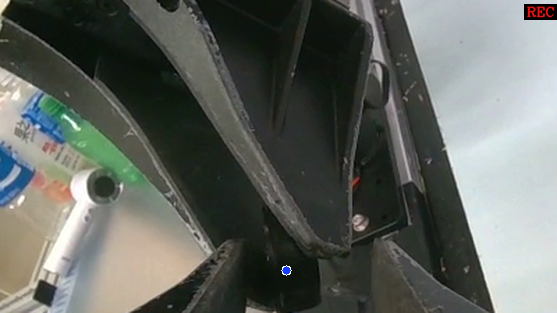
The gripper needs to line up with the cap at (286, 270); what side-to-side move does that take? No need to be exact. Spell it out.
six millimetres left

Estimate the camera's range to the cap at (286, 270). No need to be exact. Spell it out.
one hundred fifty millimetres

